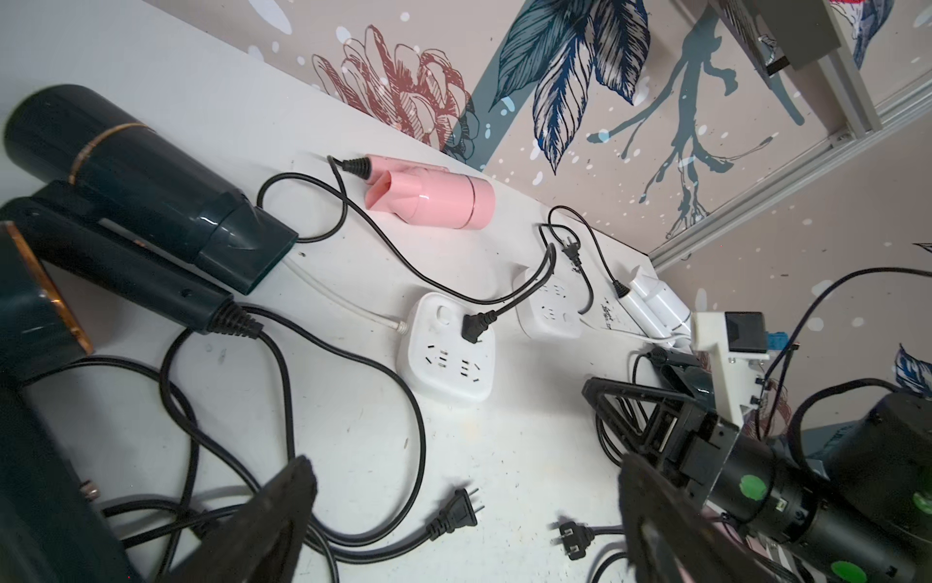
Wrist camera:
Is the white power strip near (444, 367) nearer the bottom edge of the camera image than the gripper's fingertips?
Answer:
No.
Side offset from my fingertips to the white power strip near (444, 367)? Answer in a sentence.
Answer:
The lateral move that lines the hand up with the white power strip near (444, 367) is 1.8 centimetres to the left.
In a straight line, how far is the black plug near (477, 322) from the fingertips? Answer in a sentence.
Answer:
The gap from the gripper tips to the black plug near (477, 322) is around 24.1 centimetres.
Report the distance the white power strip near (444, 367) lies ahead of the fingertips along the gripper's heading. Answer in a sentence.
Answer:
Along the tool axis, the white power strip near (444, 367) sits beyond the tool tip by 18.2 centimetres.
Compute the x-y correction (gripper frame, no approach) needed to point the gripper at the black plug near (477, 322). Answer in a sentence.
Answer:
To center the black plug near (477, 322) on the tool axis, the gripper moves 1.4 centimetres to the right and 9.6 centimetres down.
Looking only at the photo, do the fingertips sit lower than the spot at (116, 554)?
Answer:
No.
